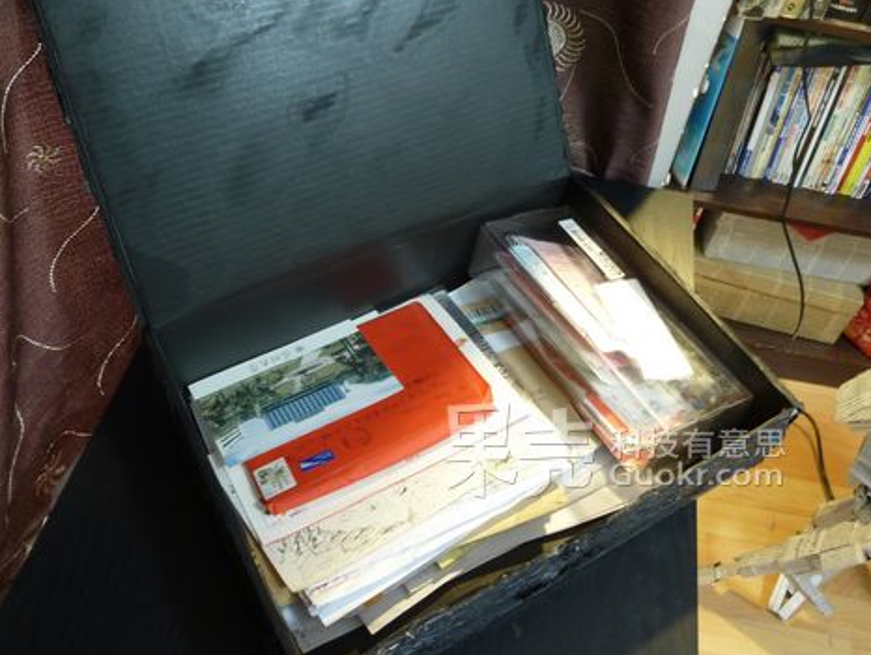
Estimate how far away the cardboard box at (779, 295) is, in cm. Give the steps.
Opposite edges: (694, 281), (854, 316)
Real size ~ 36.6 cm
Size in the image = sqrt((854 - 694)**2 + (316 - 281)**2) = 164 px
Focal length ~ 810 px
Depth = focal length * real size / size in the image = 810 * 36.6 / 164 = 180.8 cm
